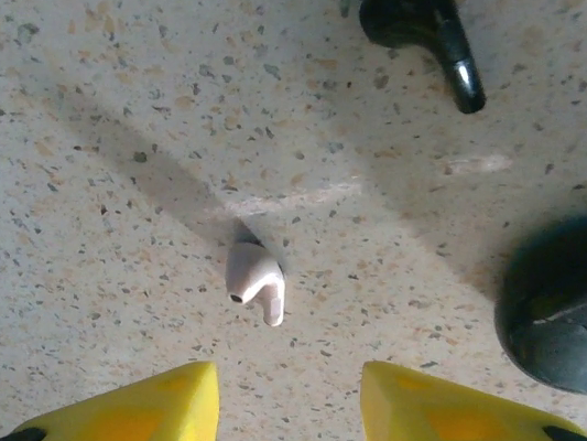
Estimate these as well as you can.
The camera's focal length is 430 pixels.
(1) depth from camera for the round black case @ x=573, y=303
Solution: about 97 mm
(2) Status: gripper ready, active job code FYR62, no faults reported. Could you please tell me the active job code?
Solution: The active job code is FYR62.
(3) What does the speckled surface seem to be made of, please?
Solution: Terrazzo or speckled stone
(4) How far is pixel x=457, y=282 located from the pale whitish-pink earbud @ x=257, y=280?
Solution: about 56 mm
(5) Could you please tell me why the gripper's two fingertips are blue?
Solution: They're yellow, not blue.
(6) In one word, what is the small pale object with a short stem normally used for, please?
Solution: Listening
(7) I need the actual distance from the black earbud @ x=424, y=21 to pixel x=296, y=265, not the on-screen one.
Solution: about 72 mm
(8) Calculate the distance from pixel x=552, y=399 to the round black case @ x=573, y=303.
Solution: about 68 mm
